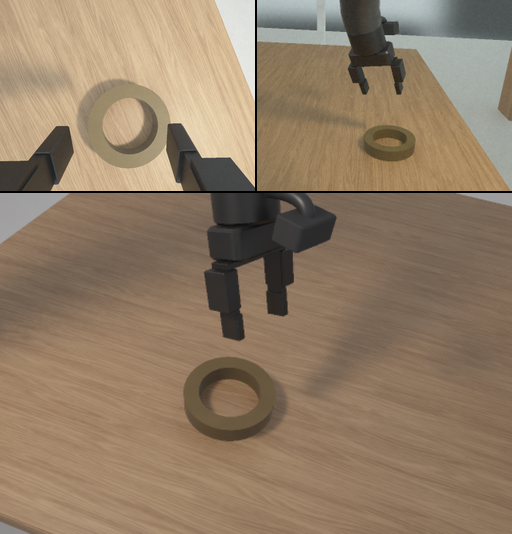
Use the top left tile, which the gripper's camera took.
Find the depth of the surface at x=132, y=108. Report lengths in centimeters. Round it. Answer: 24 cm
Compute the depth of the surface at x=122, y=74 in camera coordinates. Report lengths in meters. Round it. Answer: 0.24 m
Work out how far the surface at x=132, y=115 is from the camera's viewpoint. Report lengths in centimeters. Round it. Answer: 24 cm
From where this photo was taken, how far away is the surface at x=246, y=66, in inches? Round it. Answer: 39 in
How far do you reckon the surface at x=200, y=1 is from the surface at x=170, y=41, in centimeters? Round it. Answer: 9 cm
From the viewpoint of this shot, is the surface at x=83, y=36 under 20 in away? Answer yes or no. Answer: yes
